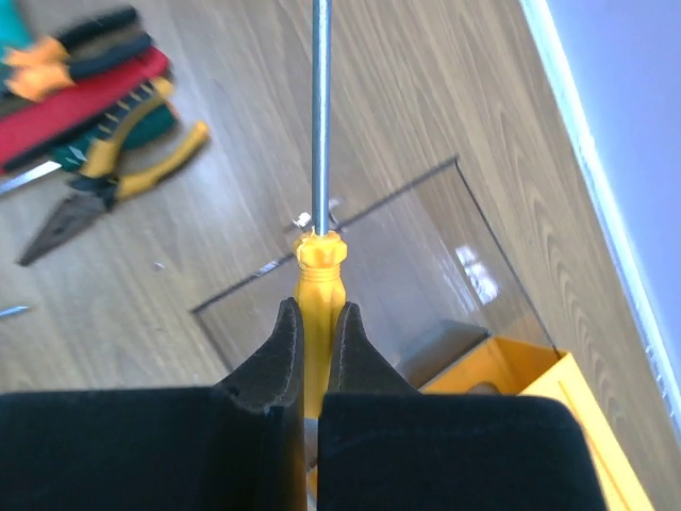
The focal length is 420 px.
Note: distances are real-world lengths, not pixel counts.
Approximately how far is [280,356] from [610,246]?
0.441m

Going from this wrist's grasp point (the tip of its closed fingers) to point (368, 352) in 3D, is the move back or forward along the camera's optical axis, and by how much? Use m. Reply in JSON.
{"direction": "back", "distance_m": 0.051}

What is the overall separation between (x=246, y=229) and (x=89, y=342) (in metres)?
0.141

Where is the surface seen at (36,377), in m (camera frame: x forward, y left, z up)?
(0.294, 0.218, -0.085)

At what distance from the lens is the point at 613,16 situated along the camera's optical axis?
357 mm

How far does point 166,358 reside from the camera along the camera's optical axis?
31.6 centimetres

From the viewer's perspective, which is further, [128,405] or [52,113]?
[52,113]

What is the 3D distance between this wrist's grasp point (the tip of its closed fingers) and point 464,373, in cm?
18.0

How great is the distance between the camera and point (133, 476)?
0.030m

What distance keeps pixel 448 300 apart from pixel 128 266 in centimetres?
26.6

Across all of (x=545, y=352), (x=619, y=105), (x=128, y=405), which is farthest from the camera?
(x=619, y=105)

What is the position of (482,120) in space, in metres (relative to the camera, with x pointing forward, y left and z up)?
(0.391, -0.131, 0.129)

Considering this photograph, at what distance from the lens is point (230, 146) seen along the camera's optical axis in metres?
0.332

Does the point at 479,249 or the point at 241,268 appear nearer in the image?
the point at 241,268

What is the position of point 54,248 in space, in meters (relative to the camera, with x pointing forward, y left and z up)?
(0.298, 0.208, 0.007)

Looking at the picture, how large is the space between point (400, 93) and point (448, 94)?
0.048 meters

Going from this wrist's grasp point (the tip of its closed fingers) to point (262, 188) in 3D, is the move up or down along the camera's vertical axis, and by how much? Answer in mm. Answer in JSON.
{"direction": "up", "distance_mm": 75}

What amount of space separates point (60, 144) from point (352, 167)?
8.54 inches

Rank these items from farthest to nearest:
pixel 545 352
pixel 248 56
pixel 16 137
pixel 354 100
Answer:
pixel 354 100, pixel 248 56, pixel 16 137, pixel 545 352

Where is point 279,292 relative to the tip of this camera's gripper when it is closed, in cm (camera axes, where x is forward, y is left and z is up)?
(19.0, 4.6, -0.8)

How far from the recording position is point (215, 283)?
0.326 m

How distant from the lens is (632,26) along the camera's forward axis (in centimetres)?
34.7

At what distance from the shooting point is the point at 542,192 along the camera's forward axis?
0.406 m

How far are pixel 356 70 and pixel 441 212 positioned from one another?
144 millimetres

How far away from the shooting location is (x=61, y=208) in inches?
11.29

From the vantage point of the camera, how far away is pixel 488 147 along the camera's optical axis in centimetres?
39.2

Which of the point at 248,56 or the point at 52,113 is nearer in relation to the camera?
the point at 52,113
